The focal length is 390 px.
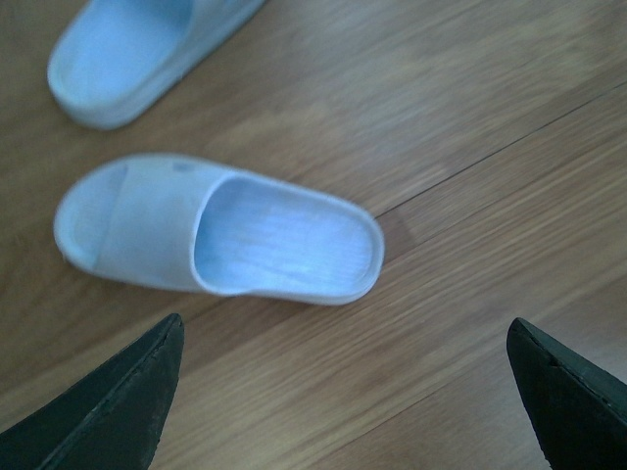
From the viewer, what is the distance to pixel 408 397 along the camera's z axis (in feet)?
0.975

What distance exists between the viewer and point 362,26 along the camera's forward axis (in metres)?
0.344

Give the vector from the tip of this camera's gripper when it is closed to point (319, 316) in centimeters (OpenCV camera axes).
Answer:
(-0.3, 3.7, 20.1)

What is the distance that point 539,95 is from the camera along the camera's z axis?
0.348m

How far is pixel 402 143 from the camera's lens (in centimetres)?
32.9

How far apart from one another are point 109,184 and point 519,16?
0.385m

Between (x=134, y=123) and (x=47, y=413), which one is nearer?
(x=47, y=413)

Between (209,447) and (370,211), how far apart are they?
0.706ft

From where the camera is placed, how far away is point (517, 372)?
9.5cm

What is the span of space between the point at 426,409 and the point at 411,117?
0.783 ft

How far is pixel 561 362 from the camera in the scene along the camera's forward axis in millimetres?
81

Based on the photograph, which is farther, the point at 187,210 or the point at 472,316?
the point at 472,316

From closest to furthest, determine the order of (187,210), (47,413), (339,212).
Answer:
(47,413) → (187,210) → (339,212)

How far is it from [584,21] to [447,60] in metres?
0.143

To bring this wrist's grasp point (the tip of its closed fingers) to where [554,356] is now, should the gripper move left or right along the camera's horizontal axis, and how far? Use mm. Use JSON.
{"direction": "right", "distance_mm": 44}

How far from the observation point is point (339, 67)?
33.6 cm

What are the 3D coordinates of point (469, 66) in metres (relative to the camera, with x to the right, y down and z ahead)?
(0.140, -0.156, 0.347)

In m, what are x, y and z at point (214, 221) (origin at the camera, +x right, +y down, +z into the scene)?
(-0.075, -0.013, 0.293)

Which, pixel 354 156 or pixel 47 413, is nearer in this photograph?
pixel 47 413

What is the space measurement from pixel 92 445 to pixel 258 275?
22.4cm

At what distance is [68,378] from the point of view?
0.283 m

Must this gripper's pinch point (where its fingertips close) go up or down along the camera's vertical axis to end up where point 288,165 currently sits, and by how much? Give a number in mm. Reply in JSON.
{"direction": "up", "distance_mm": 82}

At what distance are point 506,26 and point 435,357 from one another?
0.305 meters

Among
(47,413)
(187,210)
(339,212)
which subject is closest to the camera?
(47,413)

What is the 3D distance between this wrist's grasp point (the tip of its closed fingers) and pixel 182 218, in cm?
16.9

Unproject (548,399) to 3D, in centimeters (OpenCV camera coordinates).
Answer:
(5.1, 3.5, 8.4)

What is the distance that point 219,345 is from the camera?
11.51 inches
